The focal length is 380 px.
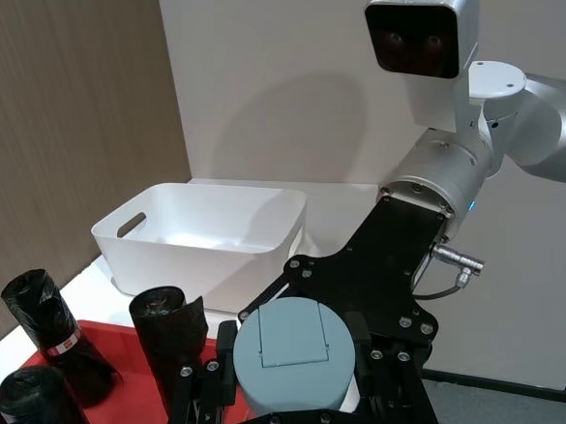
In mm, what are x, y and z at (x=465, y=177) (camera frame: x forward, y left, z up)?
(256, -122, 23)

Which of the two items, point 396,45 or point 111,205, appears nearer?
point 396,45

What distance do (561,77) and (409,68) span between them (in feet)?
2.464

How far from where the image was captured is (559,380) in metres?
1.098

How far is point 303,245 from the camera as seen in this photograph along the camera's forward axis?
670mm

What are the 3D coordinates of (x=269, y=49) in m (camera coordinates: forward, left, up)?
(0.830, 0.030, 0.356)

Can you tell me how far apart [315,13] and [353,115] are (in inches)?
8.97

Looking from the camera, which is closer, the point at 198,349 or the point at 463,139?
the point at 463,139

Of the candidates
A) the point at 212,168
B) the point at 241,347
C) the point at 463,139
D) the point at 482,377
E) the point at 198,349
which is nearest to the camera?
the point at 241,347

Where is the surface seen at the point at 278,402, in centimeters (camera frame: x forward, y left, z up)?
(14.9, 0.2, -7.4)

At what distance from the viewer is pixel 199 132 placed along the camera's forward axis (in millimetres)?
954

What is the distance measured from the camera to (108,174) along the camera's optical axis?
2.353ft

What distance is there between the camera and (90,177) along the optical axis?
0.674 metres

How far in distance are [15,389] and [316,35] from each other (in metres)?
0.773

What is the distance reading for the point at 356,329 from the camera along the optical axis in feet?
0.559

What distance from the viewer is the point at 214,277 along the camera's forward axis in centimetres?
52.5

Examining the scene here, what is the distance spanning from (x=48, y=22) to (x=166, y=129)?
351 millimetres

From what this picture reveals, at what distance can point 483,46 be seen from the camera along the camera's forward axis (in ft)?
2.447

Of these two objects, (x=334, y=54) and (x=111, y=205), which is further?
(x=334, y=54)

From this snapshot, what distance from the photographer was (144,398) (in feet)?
1.393

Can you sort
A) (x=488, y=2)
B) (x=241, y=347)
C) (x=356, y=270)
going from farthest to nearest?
(x=488, y=2)
(x=356, y=270)
(x=241, y=347)

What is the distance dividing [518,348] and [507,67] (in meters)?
1.041
